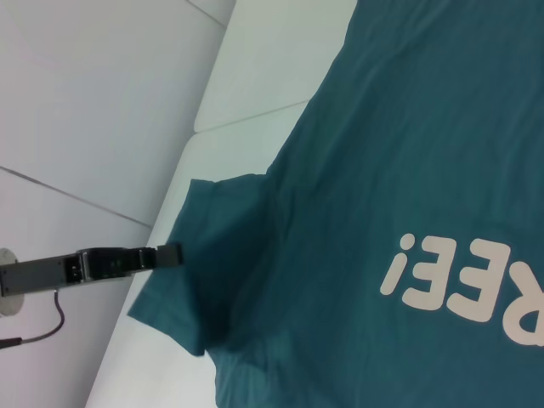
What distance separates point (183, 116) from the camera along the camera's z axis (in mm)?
913

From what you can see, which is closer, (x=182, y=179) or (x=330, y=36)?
(x=330, y=36)

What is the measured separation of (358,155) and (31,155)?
1.777 ft

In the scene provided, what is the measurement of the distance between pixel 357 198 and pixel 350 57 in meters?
0.180

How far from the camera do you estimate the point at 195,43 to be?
915 millimetres

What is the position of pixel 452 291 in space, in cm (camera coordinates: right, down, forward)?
(12.0, 5.8, 35.4)

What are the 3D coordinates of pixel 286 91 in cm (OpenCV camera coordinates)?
(1.2, -14.7, 65.7)

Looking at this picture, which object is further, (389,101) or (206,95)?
(206,95)

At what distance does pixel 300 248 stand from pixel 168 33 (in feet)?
1.815

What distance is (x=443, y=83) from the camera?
436 millimetres

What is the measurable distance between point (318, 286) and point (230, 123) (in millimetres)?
368

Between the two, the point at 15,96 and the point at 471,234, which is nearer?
the point at 471,234

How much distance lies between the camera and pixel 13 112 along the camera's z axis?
2.515 ft

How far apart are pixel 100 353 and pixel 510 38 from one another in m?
0.760

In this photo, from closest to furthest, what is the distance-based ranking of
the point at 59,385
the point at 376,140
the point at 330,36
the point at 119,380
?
the point at 376,140 → the point at 330,36 → the point at 119,380 → the point at 59,385

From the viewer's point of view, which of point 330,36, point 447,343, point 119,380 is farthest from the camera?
point 119,380

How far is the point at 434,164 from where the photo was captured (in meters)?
0.410

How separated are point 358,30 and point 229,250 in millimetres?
277

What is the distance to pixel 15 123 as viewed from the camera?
2.529ft

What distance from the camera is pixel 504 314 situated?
320 millimetres

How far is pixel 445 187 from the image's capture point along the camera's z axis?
1.284ft

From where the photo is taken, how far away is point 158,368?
0.647 meters

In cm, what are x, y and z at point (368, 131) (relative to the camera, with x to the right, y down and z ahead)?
(8.6, -7.2, 48.8)
